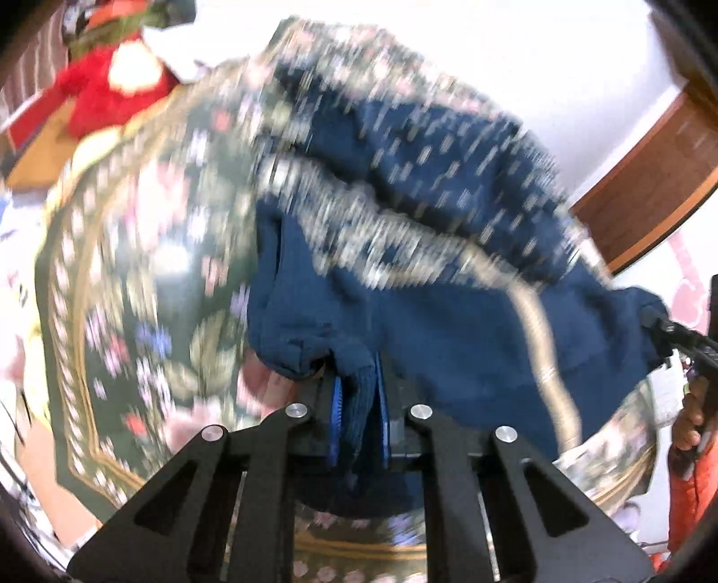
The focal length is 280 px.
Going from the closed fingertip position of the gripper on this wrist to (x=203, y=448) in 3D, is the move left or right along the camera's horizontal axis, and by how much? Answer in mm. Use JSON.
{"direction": "left", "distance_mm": 41}

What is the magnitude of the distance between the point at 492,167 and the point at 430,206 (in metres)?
0.128

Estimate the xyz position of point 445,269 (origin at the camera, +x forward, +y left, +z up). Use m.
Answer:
(0.220, -0.071, 0.016)

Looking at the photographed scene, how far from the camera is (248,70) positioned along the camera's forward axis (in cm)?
29.4

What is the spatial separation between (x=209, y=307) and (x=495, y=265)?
242 millimetres

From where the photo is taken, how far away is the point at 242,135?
0.229 meters

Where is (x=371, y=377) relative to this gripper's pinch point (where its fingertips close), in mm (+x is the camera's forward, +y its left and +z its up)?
(-34, -5, 3)

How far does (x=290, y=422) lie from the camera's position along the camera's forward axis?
7.0 centimetres

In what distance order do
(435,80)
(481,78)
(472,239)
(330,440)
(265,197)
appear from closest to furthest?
(330,440)
(265,197)
(472,239)
(435,80)
(481,78)

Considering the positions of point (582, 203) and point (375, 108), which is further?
point (582, 203)

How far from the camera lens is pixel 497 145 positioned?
302 millimetres

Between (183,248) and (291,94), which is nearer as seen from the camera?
(183,248)

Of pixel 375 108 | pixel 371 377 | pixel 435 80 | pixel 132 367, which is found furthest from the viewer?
pixel 435 80

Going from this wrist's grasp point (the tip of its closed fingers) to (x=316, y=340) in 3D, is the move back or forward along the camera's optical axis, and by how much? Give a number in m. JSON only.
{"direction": "back", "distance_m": 0.023}

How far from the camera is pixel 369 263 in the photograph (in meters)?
0.215

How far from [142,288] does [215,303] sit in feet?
0.181

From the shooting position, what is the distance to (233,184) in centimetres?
19.7

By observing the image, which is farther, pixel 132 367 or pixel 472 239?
pixel 472 239

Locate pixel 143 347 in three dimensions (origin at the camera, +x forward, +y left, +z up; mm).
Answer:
(140, 145, -39)

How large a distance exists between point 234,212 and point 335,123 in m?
0.166

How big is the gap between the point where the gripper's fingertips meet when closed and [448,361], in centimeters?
6.2

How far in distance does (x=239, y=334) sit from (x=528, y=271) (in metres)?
0.262

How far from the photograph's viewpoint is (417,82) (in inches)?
21.58

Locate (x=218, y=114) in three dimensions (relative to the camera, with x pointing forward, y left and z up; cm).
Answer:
(21.7, 14.7, 18.3)

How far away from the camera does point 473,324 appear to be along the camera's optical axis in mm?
176

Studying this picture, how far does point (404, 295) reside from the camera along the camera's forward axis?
0.637ft
